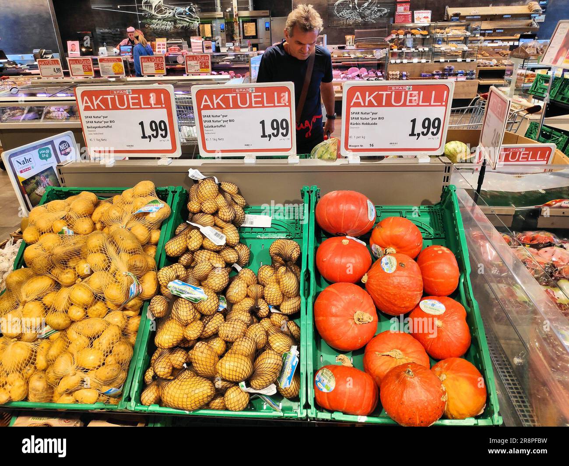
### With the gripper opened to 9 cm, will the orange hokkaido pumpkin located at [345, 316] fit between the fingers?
No.

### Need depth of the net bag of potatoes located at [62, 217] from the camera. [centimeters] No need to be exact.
107 cm.

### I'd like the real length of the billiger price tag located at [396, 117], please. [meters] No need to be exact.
0.27 m.

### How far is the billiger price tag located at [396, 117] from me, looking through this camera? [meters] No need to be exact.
1.08 m.

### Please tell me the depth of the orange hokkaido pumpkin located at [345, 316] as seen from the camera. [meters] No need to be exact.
0.90 m.

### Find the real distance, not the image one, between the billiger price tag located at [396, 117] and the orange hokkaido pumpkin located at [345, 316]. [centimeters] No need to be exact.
52 cm.

